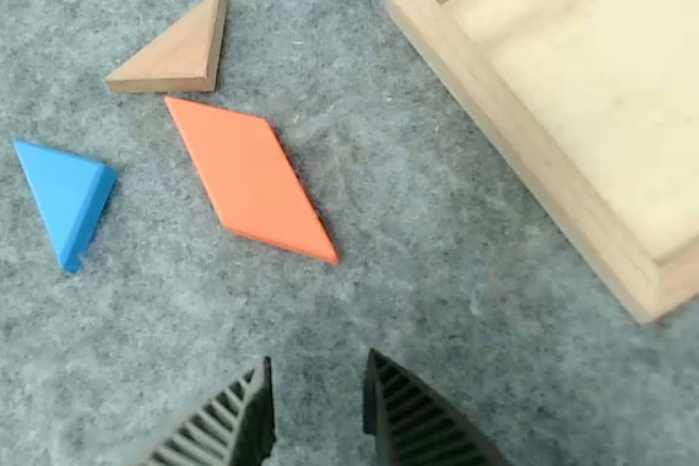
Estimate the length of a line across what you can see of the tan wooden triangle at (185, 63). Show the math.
Physical size: about 2.6 cm
Edge pixels: (161, 33), (207, 91)
Apparent size = sqrt((207 - 161)^2 + (91 - 33)^2) = 74 px
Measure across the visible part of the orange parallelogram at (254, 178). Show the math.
Physical size: about 2.7 cm
Edge pixels: (211, 201), (288, 160)
Apparent size = sqrt((288 - 211)^2 + (201 - 160)^2) = 87 px
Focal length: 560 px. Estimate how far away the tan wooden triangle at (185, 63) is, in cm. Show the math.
Distance = focal length * physical size / apparent size = 560 * 2.6 / 74 = 19.7 cm
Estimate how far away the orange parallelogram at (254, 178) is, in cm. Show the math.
Distance = focal length * physical size / apparent size = 560 * 2.7 / 87 = 17.4 cm
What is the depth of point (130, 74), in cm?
19.0
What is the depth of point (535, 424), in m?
0.152
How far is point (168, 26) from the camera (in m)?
0.195
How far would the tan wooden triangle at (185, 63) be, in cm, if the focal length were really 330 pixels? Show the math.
Distance = focal length * physical size / apparent size = 330 * 2.6 / 74 = 11.6 cm
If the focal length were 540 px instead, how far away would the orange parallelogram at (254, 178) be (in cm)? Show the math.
Distance = focal length * physical size / apparent size = 540 * 2.7 / 87 = 16.8 cm
